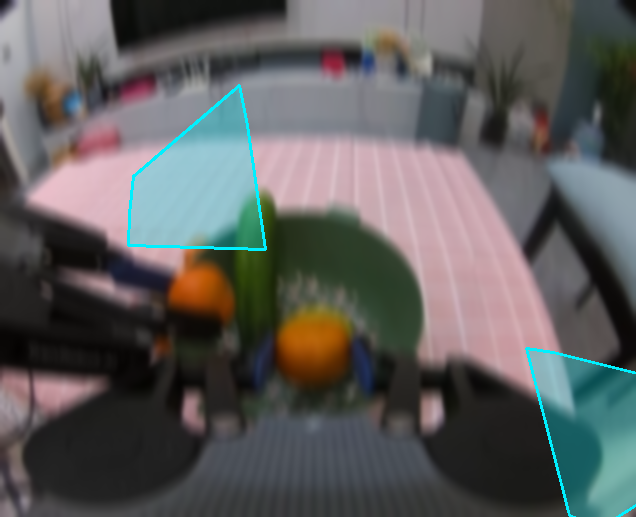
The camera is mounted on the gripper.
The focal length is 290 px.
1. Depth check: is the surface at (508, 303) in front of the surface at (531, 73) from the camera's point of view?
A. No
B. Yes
B.
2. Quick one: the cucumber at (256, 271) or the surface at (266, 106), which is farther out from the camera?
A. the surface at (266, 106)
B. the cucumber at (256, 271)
A.
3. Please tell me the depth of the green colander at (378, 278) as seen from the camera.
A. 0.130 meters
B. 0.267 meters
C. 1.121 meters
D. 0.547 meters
B.
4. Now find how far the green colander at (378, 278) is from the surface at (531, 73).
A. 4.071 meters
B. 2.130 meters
B.
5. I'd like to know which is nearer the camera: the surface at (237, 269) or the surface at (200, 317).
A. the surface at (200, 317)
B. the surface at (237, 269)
A.
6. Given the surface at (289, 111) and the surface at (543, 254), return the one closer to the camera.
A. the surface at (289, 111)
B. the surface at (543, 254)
B.
